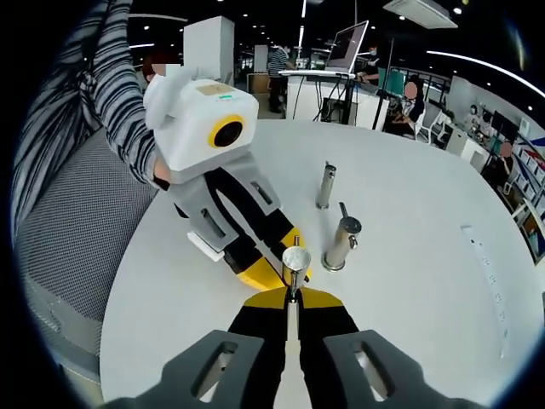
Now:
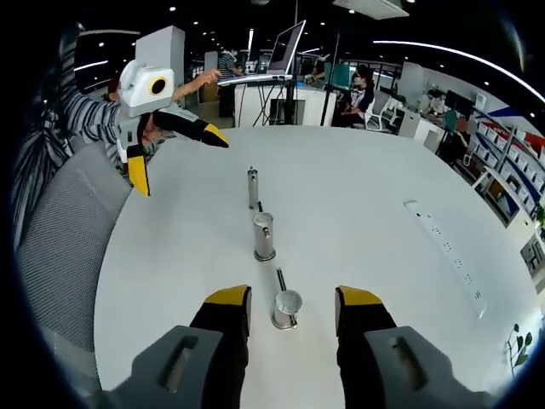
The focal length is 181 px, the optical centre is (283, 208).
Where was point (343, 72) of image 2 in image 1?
[397, 80]
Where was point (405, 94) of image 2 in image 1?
[454, 109]
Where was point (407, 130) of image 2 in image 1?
[454, 148]
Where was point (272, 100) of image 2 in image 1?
[325, 99]
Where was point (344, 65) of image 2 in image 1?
[396, 72]
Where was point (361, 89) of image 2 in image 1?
[412, 99]
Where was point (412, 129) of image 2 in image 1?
[459, 148]
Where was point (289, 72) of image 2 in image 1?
[352, 71]
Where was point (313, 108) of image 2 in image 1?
[366, 112]
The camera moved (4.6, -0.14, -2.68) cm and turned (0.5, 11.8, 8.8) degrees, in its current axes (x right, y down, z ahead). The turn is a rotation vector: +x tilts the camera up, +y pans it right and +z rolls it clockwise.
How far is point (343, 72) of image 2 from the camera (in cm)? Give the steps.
Same point in image 1: (397, 80)
Lens distortion: too large to triangulate
Depth by eye: about 130.8 cm
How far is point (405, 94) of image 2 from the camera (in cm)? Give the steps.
Same point in image 1: (454, 109)
Lens distortion: too large to triangulate
Depth by eye: about 334.1 cm
